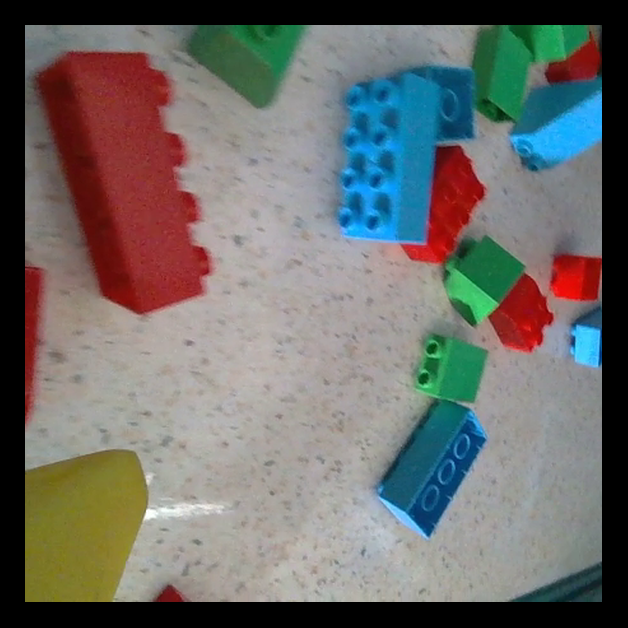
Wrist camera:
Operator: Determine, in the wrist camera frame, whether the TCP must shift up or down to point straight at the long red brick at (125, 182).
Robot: Up
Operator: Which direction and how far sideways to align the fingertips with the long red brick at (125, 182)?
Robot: Left 6.4 cm
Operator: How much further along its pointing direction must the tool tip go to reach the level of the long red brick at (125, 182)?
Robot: About 5.1 cm
